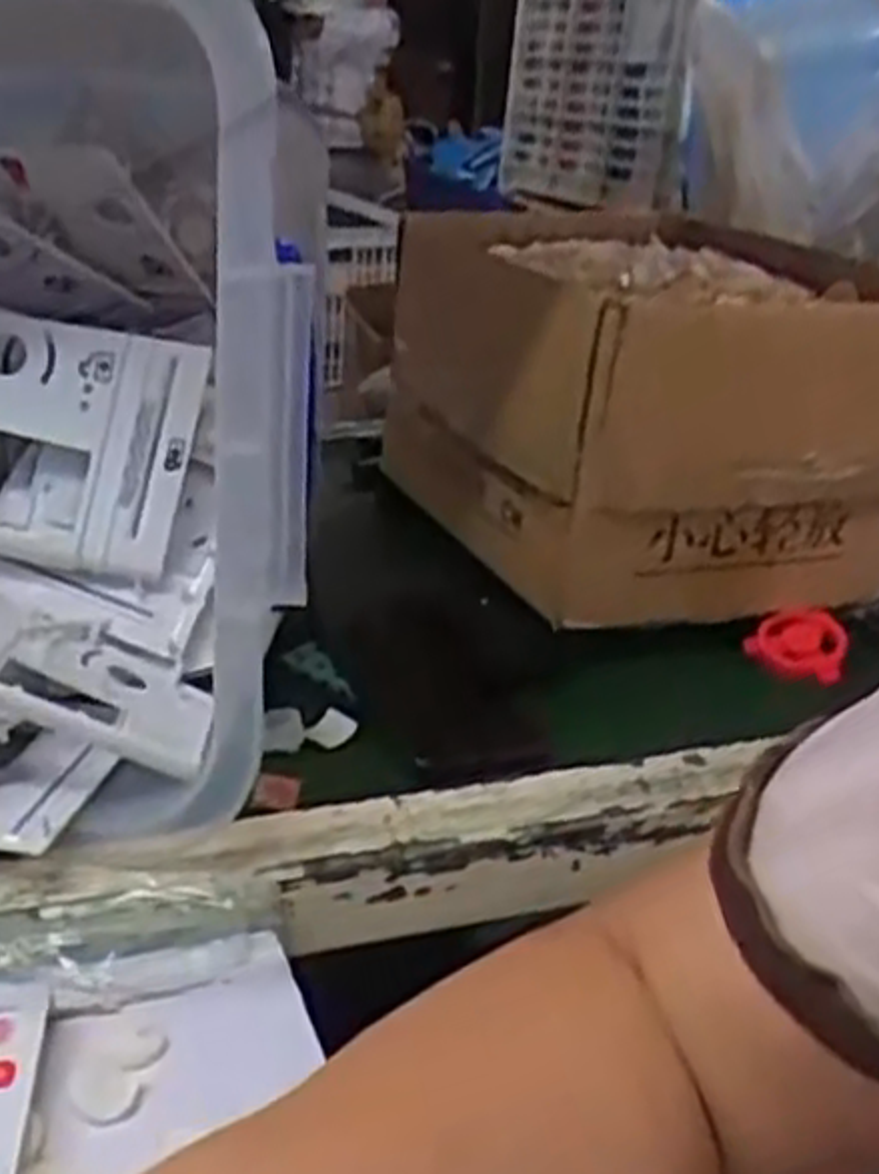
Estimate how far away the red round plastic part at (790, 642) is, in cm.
76.8
